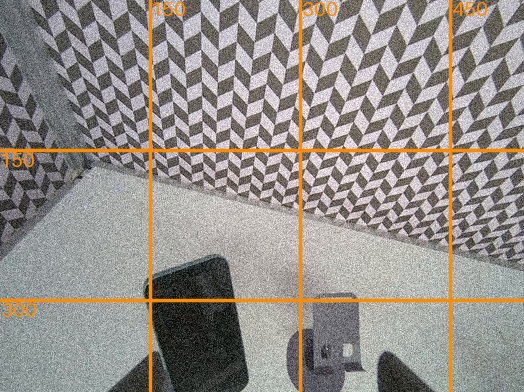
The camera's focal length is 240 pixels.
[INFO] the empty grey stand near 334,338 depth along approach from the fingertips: 0.136 metres.
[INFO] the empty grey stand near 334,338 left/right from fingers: Right 0.081 metres.
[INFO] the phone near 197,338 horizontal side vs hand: Left.
